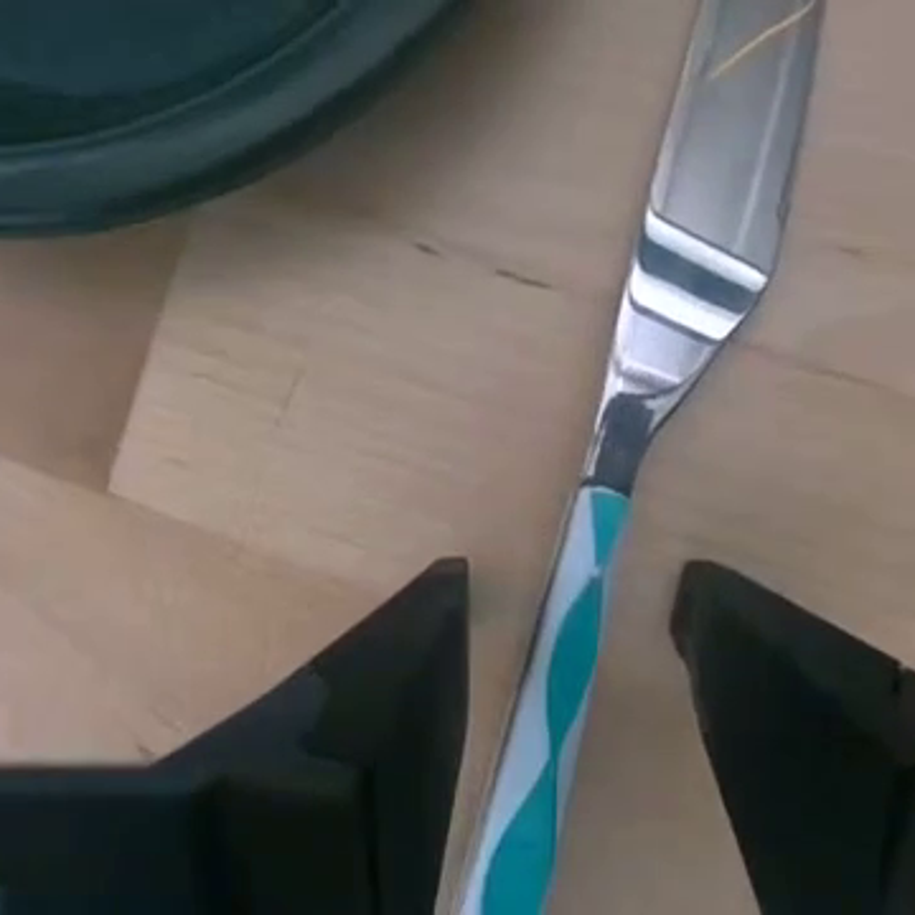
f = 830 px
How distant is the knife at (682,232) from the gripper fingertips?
about 4.8 cm
